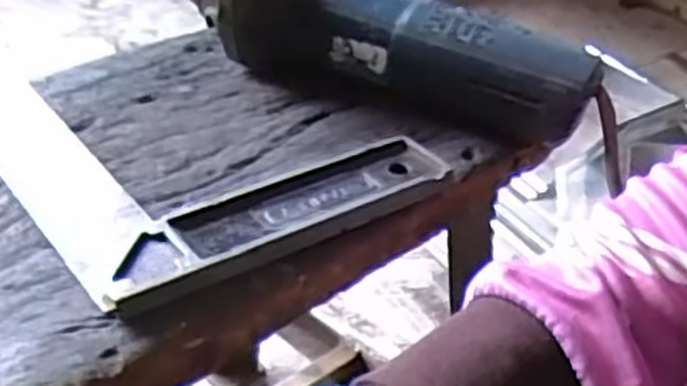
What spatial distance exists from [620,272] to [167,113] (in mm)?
311

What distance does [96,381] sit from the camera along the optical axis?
35.2 centimetres

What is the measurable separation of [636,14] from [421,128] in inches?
47.66

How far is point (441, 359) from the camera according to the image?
10.79 inches

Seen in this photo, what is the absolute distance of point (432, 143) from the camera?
498 mm

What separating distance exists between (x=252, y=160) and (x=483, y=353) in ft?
0.78

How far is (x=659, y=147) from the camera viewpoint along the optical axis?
1106mm

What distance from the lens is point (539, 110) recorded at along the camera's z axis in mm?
463

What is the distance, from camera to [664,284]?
292mm

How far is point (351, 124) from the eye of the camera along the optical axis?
0.51 meters

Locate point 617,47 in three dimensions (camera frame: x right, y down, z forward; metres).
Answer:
(0.480, -0.255, 1.453)

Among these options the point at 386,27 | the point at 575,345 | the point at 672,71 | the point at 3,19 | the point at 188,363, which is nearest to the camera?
the point at 575,345

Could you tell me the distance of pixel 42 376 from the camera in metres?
0.35

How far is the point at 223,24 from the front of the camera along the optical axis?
537 mm

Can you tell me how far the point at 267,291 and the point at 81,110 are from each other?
0.20m

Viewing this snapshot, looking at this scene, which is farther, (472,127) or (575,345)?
(472,127)

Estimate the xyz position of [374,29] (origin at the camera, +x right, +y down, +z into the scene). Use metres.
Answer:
(0.019, -0.094, 0.497)

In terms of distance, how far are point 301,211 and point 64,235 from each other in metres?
1.06

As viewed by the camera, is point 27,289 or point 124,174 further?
point 124,174

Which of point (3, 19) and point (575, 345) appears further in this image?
point (3, 19)

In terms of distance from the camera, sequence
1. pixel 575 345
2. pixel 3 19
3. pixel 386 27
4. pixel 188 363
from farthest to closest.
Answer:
pixel 3 19 → pixel 386 27 → pixel 188 363 → pixel 575 345

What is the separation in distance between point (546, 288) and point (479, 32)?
219 mm

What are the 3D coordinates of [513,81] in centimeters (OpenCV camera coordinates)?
(9.5, -6.1, 46.6)
